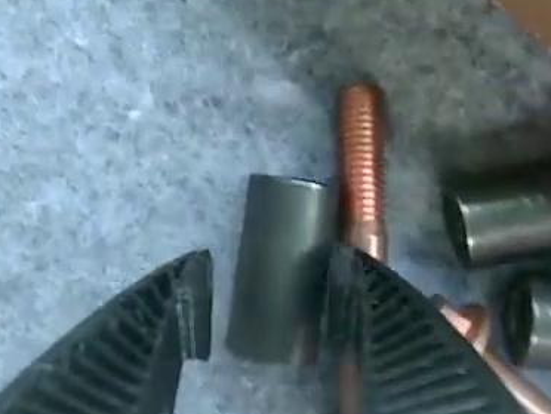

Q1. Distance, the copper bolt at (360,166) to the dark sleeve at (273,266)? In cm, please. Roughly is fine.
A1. 3 cm

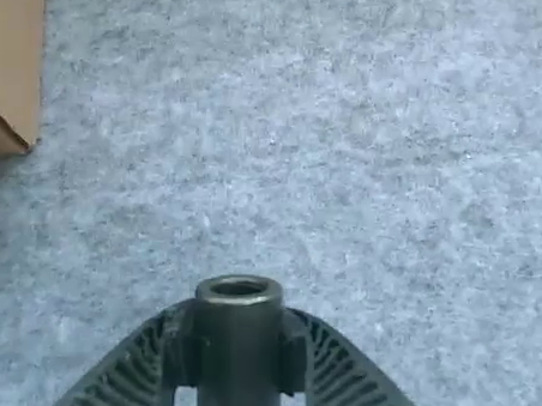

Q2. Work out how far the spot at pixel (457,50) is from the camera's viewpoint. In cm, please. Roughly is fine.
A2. 19 cm

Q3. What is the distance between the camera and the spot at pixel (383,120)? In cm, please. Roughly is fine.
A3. 18 cm

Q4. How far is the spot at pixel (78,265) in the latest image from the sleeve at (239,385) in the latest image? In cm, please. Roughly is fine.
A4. 8 cm

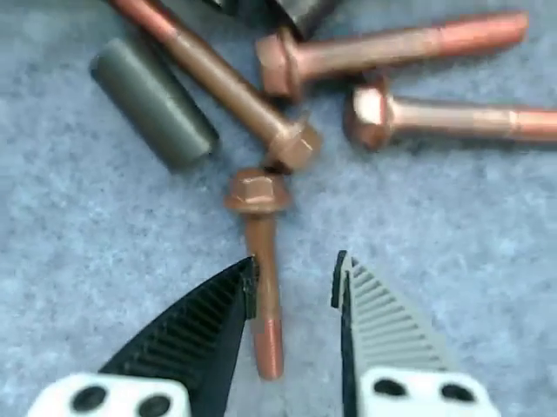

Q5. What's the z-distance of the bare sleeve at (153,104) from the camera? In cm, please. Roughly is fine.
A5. 12 cm

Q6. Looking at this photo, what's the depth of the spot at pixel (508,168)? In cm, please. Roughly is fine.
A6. 13 cm

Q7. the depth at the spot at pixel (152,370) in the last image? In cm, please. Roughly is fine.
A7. 8 cm

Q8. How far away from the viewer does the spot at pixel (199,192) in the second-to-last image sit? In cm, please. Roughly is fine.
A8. 18 cm

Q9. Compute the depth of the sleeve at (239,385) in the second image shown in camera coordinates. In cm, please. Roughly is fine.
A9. 12 cm

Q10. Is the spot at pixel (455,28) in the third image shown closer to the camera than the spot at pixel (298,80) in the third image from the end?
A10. yep

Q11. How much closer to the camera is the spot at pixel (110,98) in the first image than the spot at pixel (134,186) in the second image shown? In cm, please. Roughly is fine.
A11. 4 cm

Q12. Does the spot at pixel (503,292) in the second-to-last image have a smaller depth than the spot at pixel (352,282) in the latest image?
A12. nope

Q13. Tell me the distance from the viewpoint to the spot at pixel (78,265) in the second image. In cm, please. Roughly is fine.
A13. 18 cm

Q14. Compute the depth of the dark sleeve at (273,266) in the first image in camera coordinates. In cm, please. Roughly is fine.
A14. 13 cm

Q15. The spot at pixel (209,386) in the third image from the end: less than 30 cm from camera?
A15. yep

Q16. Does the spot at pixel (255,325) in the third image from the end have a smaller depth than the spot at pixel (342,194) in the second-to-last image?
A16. yep

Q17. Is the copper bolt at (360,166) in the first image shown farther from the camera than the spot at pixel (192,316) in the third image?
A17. yep

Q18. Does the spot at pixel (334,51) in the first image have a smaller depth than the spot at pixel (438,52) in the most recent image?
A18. nope

